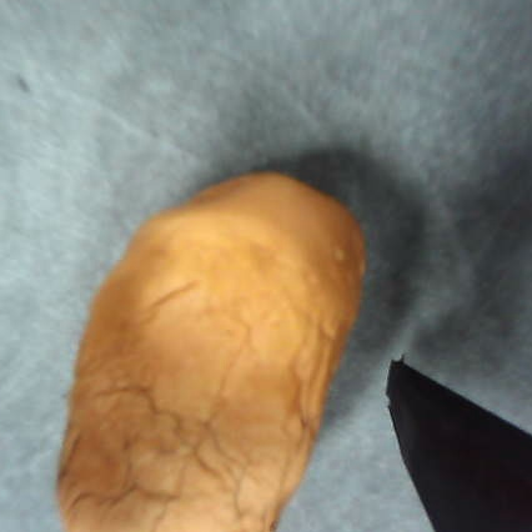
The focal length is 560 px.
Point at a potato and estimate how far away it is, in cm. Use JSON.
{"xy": [225, 311], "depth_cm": 9.4}
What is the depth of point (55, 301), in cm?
16.0
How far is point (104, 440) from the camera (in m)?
0.105
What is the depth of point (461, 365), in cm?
12.8
